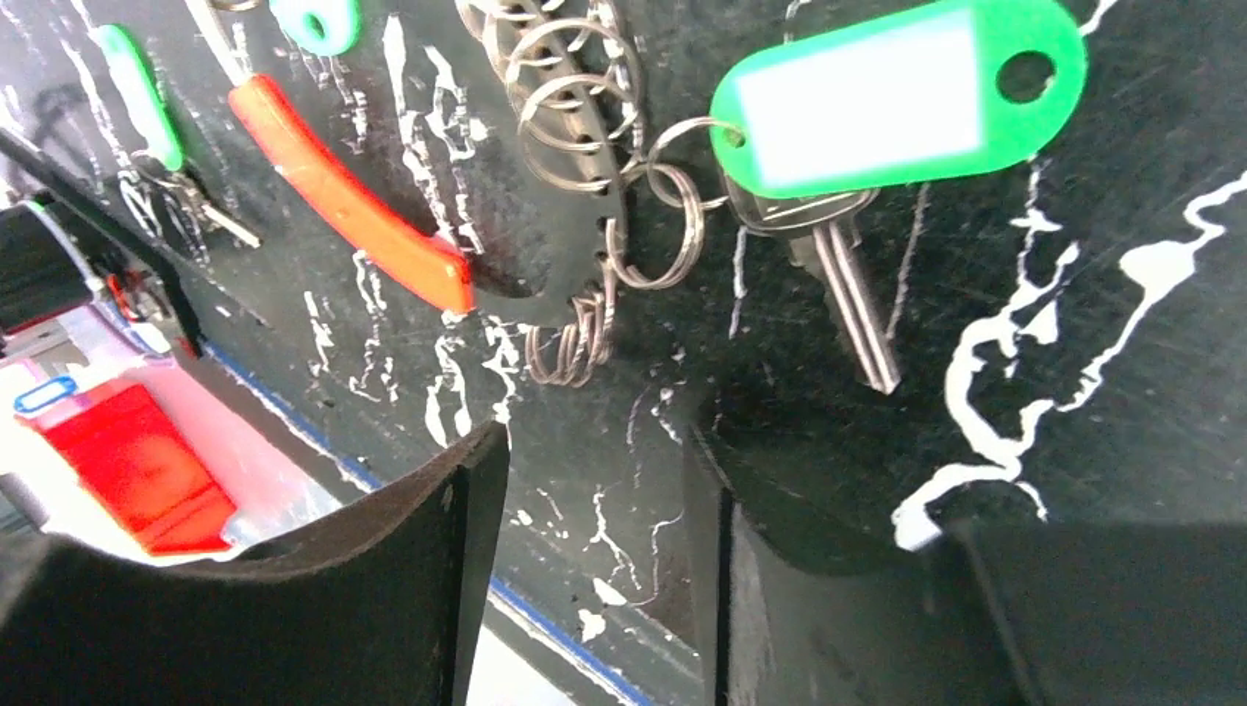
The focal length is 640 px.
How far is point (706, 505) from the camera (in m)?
0.105
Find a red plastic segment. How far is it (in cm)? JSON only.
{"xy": [427, 265], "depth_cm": 16.1}
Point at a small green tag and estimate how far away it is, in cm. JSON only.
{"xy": [868, 106], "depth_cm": 8.6}
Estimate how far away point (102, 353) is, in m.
0.574
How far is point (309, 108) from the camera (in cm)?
17.3
